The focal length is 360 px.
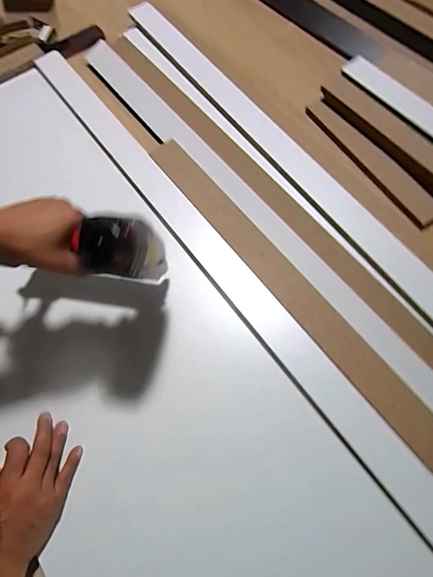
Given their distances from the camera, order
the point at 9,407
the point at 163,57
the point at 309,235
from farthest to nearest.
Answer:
the point at 163,57 > the point at 309,235 > the point at 9,407

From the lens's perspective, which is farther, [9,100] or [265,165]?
[9,100]

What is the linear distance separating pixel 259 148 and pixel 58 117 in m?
0.441

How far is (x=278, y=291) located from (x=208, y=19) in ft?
2.358

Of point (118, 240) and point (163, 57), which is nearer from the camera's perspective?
point (118, 240)

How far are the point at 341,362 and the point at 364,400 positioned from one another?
0.172 ft

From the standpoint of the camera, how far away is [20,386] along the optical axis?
18.70 inches

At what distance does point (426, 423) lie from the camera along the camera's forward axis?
1.324ft

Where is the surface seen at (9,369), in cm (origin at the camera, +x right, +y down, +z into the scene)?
(-28.0, 11.0, 48.9)

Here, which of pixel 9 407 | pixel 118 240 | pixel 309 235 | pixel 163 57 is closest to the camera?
pixel 118 240

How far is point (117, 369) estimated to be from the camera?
475mm

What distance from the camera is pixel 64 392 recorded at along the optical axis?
46.5 cm

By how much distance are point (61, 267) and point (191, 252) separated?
20.7 cm

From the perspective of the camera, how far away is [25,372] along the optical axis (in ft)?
1.587

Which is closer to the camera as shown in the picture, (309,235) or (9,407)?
(9,407)

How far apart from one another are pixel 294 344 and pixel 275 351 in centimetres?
2.7

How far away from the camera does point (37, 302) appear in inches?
20.57

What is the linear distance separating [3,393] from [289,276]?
16.19 inches

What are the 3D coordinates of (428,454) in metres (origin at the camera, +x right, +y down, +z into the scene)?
(0.239, 0.188, 0.391)

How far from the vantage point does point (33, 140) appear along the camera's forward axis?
77.9 centimetres

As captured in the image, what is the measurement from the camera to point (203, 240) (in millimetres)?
535

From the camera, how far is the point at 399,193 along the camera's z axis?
560mm

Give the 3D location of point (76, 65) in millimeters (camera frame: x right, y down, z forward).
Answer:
(-291, -462, 761)
